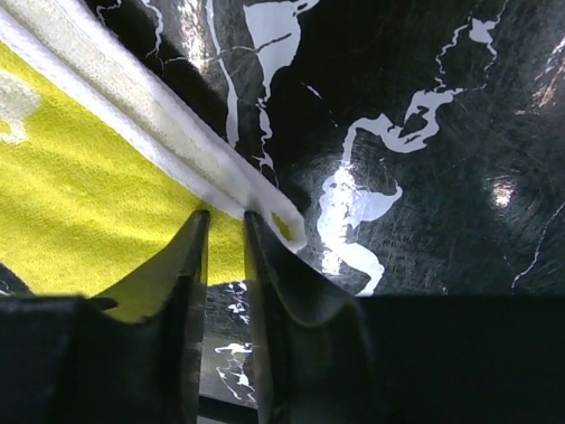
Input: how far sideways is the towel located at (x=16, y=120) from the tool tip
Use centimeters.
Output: 6.2 cm to the left
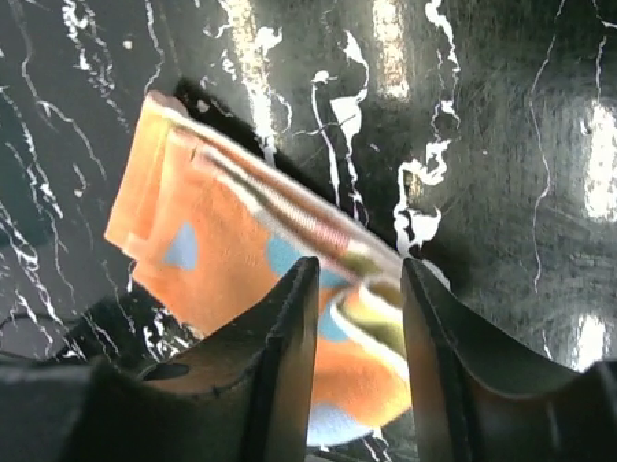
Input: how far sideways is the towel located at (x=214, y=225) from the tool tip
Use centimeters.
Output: 7.2 cm to the left
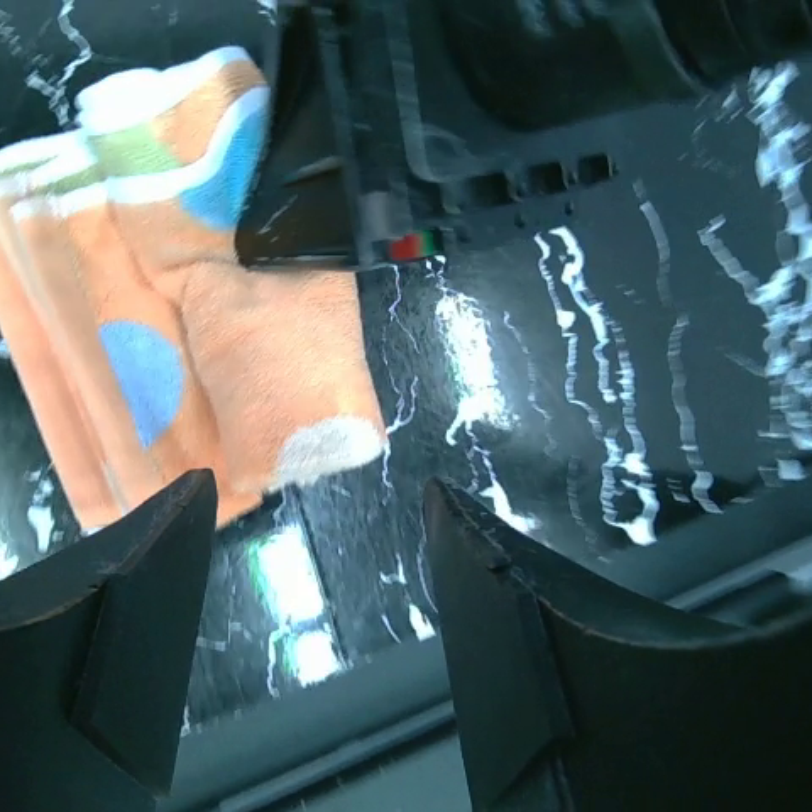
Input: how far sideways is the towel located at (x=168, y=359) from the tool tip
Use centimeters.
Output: 5.4 cm to the left
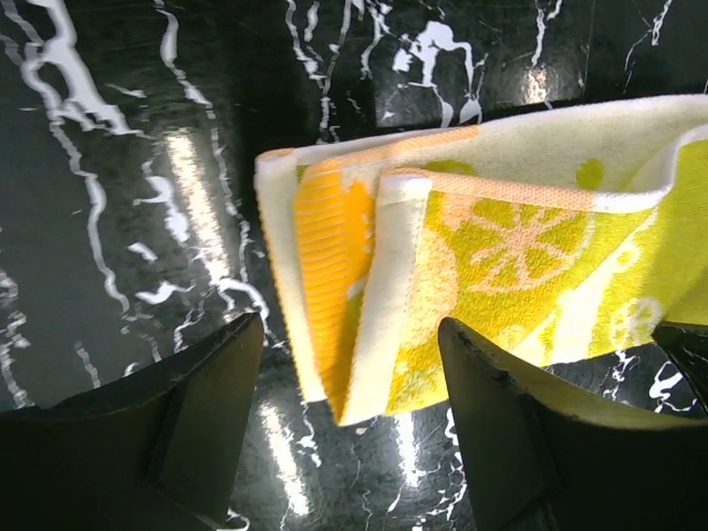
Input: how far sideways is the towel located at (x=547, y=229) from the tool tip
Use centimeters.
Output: 7.1 cm to the right
